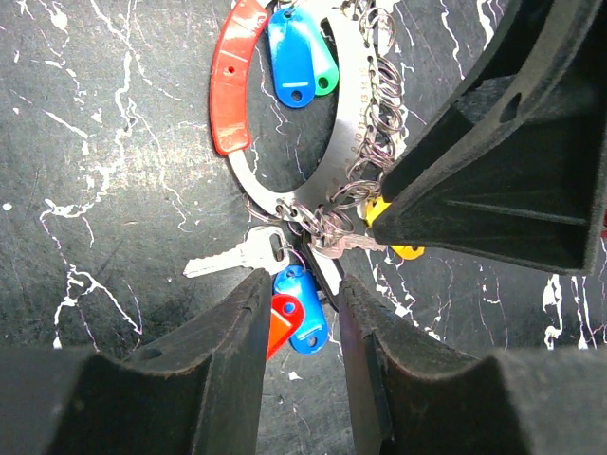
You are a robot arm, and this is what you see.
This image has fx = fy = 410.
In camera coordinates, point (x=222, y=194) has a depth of 202 millimetres.
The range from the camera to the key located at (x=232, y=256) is 202 millimetres.
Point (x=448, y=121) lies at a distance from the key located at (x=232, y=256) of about 115 millimetres.
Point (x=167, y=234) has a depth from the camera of 190 millimetres.
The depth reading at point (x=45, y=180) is 170 millimetres.
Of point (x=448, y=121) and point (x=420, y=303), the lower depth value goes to point (x=448, y=121).
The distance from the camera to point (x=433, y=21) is 262 millimetres.
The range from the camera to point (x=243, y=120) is 203 millimetres.
